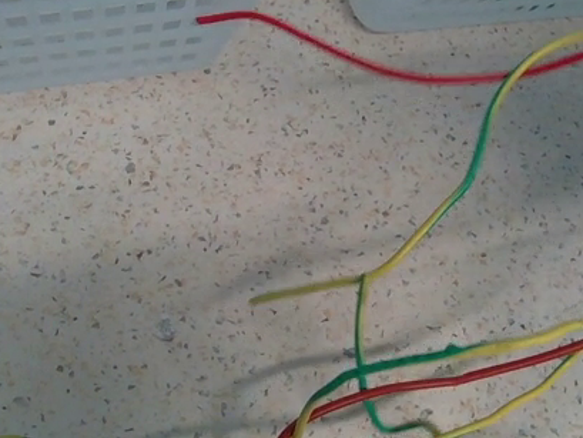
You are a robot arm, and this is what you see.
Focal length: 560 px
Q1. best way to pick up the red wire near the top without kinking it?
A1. Grip gently, avoid sharp bends

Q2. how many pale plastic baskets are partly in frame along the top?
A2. Two

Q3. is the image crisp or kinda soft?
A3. It's a bit soft and low in detail, with fine edges slightly blurred.

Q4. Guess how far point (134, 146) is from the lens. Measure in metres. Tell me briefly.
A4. The depth of point (134, 146) is 0.236 m.

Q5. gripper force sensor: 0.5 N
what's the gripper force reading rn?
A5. 0.5 N

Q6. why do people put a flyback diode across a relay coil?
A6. It gives the coil current a safe path at switch-off, so the voltage spike doesn't damage the driver.

